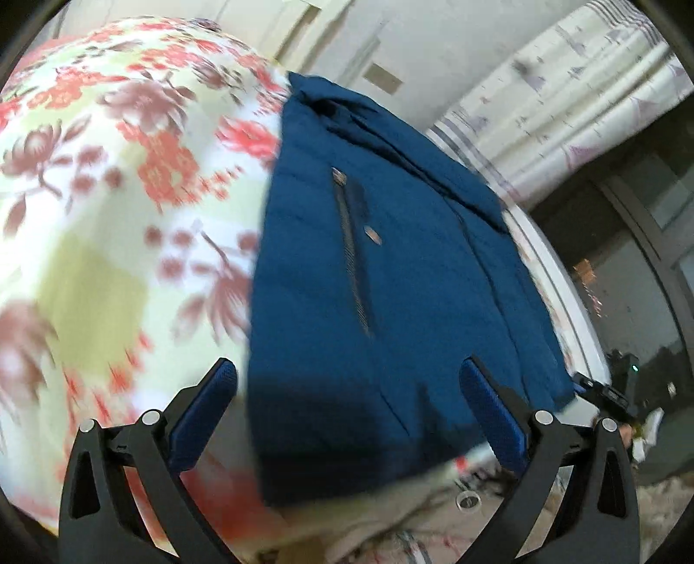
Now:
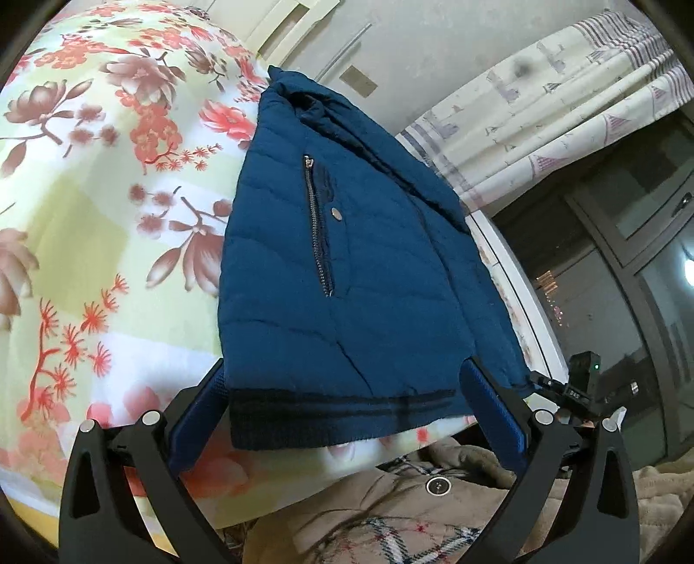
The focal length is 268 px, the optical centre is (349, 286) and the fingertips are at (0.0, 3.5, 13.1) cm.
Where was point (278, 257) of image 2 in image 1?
[311, 294]
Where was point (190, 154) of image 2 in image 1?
[209, 181]
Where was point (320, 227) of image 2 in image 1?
[355, 253]
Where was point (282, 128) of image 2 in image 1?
[307, 142]
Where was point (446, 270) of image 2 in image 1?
[489, 281]
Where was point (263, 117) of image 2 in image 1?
[286, 130]
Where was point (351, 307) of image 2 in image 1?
[390, 343]
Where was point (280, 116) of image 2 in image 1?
[305, 129]
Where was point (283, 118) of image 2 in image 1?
[308, 130]
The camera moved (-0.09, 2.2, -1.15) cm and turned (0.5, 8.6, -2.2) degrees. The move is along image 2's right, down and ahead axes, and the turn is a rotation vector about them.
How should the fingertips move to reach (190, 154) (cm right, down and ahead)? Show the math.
In image 1: (209, 181)
Lens distortion: too large to triangulate
Depth ≈ 15.6 cm
Right of the camera ≈ -11.8 cm
Down from the camera ≈ -9.9 cm
From the fingertips = (right, down, depth) − fingertips = (-11.8, -9.9, 15.6) − (0.0, 3.5, 13.1) = (-11.8, -13.4, 2.5) cm
If I closed now, would that point be between the fingertips? no
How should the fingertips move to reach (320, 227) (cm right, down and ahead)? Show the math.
In image 1: (355, 253)
Lens distortion: small
Corrected for the turn = (355, 253) rotated by (-0.5, -8.6, 2.2) degrees = (316, 255)
Disparity in y = 255 − 227 = 28 px
Pixels from centre = 255 − 286 = -31 px
Depth = (focal length × move down − pixels from centre × move ahead) / disparity = (268 × 2.2 − (-31) × (-1.15)) / 28 = (589.6 − 35.65) / 28 = 553.95 / 28 = 19.8 cm
Right of the camera ≈ -2.2 cm
Down from the camera ≈ -4.5 cm
From the fingertips = (right, down, depth) − fingertips = (-2.2, -4.5, 19.8) − (0.0, 3.5, 13.1) = (-2.2, -8.0, 6.7) cm
If I closed now, would that point be between the fingertips? no
